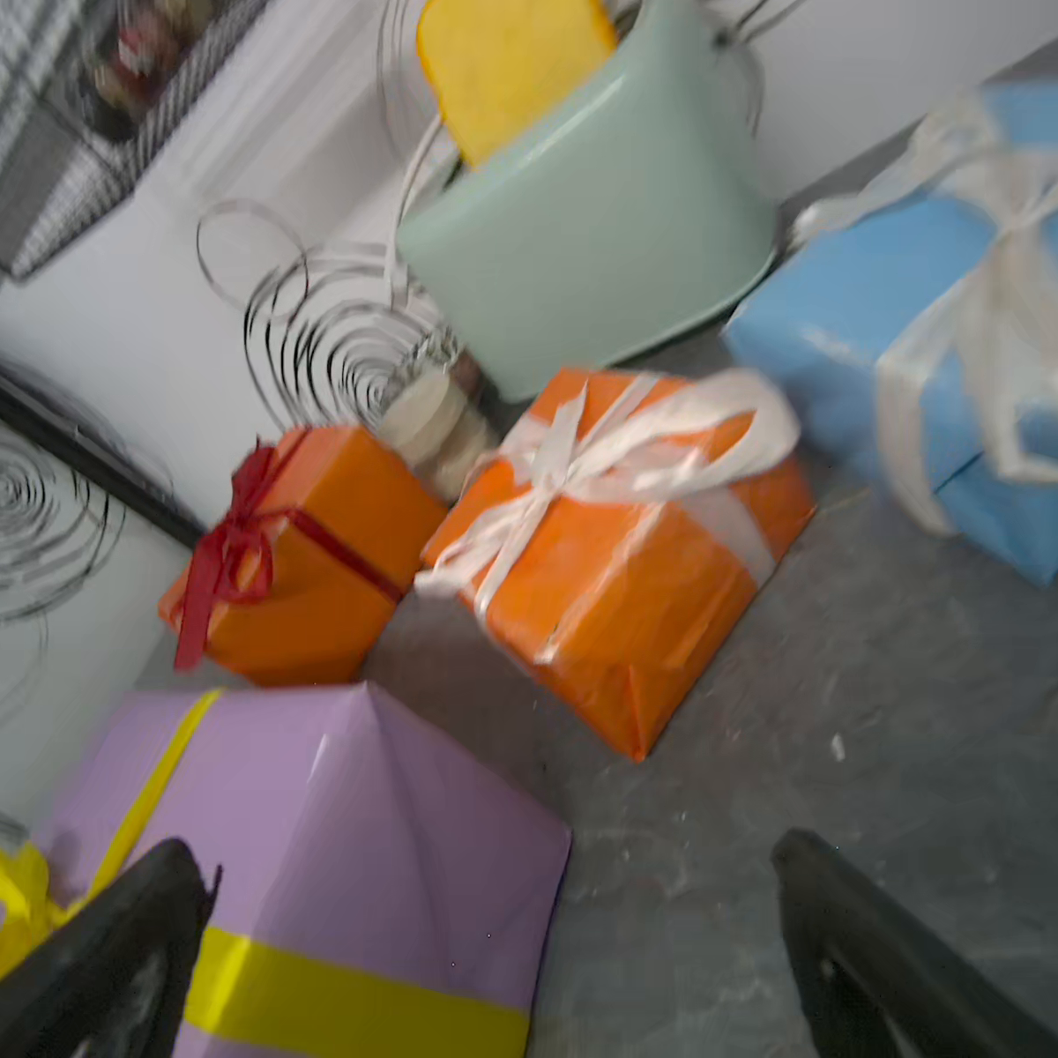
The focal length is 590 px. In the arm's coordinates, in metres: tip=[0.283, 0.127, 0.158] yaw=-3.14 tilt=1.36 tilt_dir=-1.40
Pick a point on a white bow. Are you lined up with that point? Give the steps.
White bow: at (619, 465)
Where the gripper would land if lowered vertically: (806, 1041)
Error right in the image ≈ 0.014 m, ignoring height (the point only appears left of the landing spot because of the viewpoint)
Error up in the image ≈ 0.163 m
Image right, in the arm's axes = (cos(yaw), sin(yaw)) = (cos(-3.14), sin(-3.14)) = (-1.000, -0.002)
Image up, in the arm's axes = (-sin(yaw), cos(yaw)) = (0.002, -1.000)
Move = error right * image right + error up * image up = 0.014 * (-1.000, -0.002) + 0.163 * (0.002, -1.000) = (-0.014, -0.163) m
Target = tip + move = (0.283, 0.127) + (-0.014, -0.163) = (0.269, -0.036) m
Distance to move = sqrt((-0.014)^2 + (-0.163)^2) = 0.164 m
Lined up (within 0.02 m)? 0.164 >= 0.02, so no
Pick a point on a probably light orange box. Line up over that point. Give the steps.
Probably light orange box: at (295, 637)
Where the gripper would land if lowered vertically: (806, 1041)
Error right in the image ≈ -0.244 m
Error up in the image ≈ 0.220 m
Image right, in the arm's axes = (cos(yaw), sin(yaw)) = (cos(-3.14), sin(-3.14)) = (-1.000, -0.002)
Image up, in the arm's axes = (-sin(yaw), cos(yaw)) = (0.002, -1.000)
Move = error right * image right + error up * image up = -0.244 * (-1.000, -0.002) + 0.220 * (0.002, -1.000) = (0.244, -0.220) m
Target = tip + move = (0.283, 0.127) + (0.244, -0.220) = (0.527, -0.093) m
Distance to move = sqrt(0.244^2 + (-0.220)^2) = 0.329 m
Already lined up (within 0.02 m)? 0.329 >= 0.02, so no
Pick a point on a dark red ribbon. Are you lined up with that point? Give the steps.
Dark red ribbon: at (236, 538)
Where the gripper would land if lowered vertically: (806, 1041)
Error right in the image ≈ -0.255 m
Error up in the image ≈ 0.269 m
Image right, in the arm's axes = (cos(yaw), sin(yaw)) = (cos(-3.14), sin(-3.14)) = (-1.000, -0.002)
Image up, in the arm's axes = (-sin(yaw), cos(yaw)) = (0.002, -1.000)
Move = error right * image right + error up * image up = -0.255 * (-1.000, -0.002) + 0.269 * (0.002, -1.000) = (0.256, -0.268) m
Target = tip + move = (0.283, 0.127) + (0.256, -0.268) = (0.539, -0.141) m
Distance to move = sqrt(0.256^2 + (-0.268)^2) = 0.371 m
Lined up (within 0.02 m)? 0.371 >= 0.02, so no
